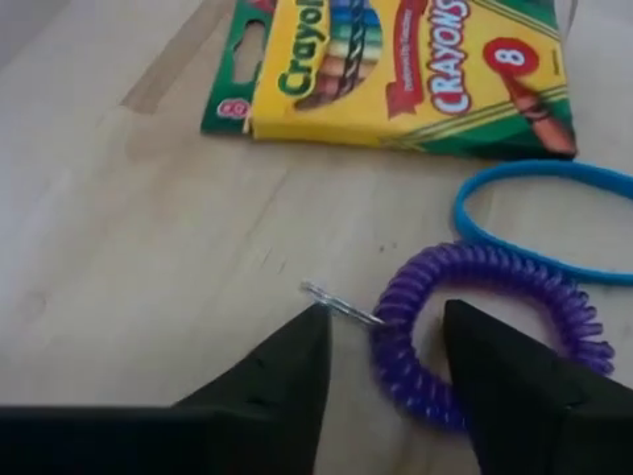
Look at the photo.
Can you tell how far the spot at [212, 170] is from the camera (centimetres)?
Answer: 13 centimetres
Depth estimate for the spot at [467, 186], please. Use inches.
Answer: 5 inches
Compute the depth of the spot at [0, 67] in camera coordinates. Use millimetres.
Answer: 154 millimetres
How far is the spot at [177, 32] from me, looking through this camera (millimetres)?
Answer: 158 millimetres
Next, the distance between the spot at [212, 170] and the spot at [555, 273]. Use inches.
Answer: 4 inches
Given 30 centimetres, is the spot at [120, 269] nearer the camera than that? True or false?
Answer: true
